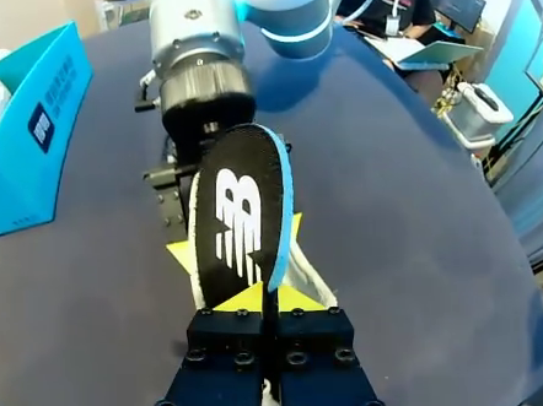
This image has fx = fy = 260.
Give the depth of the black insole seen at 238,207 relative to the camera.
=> 0.129 m
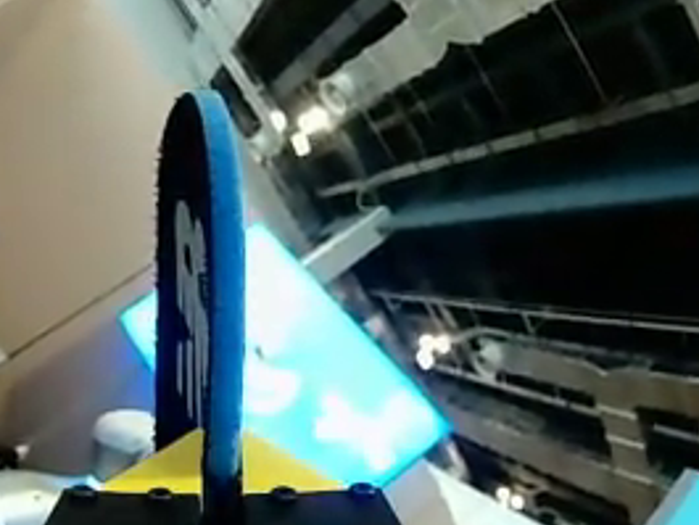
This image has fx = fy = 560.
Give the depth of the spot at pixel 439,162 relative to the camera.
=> 6.060 m
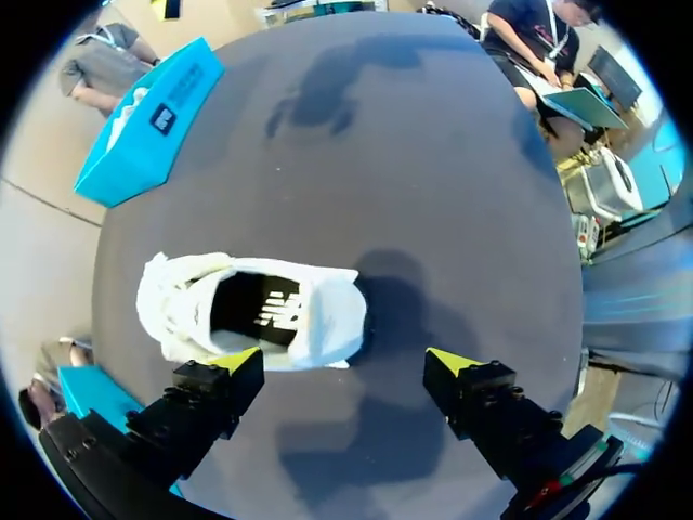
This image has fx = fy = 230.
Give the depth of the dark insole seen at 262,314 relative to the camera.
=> 0.186 m
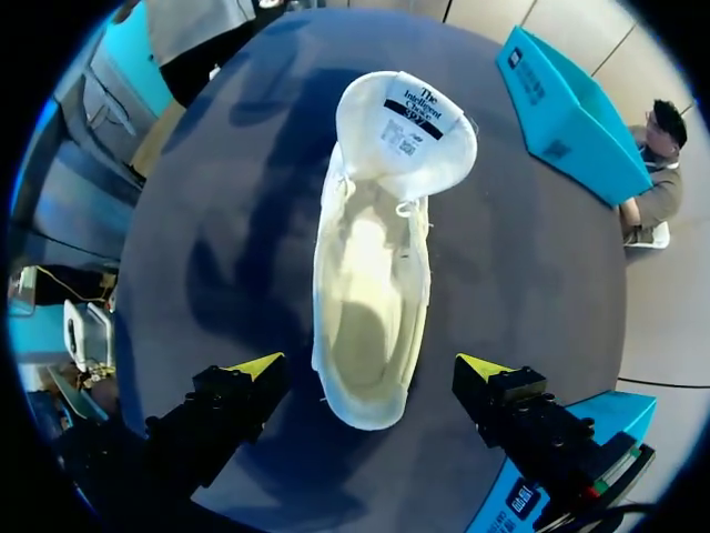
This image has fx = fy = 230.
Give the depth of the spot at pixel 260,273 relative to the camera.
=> 0.232 m
